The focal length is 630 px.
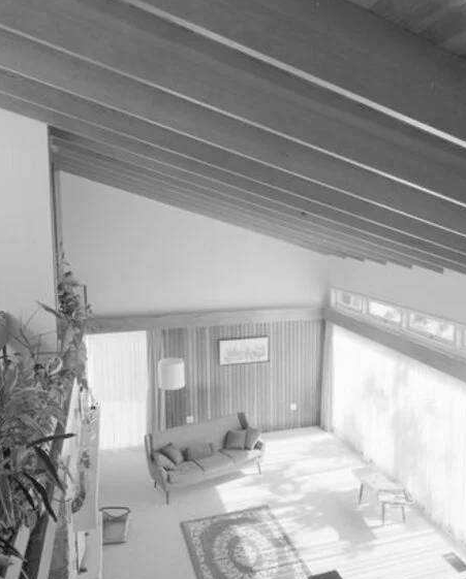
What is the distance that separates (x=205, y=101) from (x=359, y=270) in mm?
6687

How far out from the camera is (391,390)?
8.19 meters

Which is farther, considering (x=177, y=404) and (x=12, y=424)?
(x=177, y=404)

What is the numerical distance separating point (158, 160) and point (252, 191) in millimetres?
773

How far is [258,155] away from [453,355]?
169 inches

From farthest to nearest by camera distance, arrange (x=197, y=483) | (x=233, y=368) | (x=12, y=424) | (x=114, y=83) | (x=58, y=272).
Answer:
(x=233, y=368) → (x=197, y=483) → (x=58, y=272) → (x=114, y=83) → (x=12, y=424)

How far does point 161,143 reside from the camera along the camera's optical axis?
3873mm

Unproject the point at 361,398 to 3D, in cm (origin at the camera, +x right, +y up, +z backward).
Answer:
(188, -161, -901)

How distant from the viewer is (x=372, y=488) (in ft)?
24.4

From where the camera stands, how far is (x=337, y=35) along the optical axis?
6.16 feet

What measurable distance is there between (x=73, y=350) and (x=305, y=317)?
17.8 ft

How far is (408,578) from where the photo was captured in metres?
5.93

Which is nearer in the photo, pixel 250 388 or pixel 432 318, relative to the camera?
pixel 432 318

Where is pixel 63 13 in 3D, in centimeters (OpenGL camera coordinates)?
(-58, 95, -232)

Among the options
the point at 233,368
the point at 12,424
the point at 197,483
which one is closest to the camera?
the point at 12,424

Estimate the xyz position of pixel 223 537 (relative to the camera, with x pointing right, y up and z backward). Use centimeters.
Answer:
(-10, -275, -676)

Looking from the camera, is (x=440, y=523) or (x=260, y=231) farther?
(x=260, y=231)

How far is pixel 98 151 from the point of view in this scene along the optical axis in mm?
5973

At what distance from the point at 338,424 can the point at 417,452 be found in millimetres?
2553

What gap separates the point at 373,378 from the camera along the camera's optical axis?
8675 millimetres

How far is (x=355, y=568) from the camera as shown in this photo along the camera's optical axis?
610 cm

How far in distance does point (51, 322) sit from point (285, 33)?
12.2ft

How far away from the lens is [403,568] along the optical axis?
611 centimetres
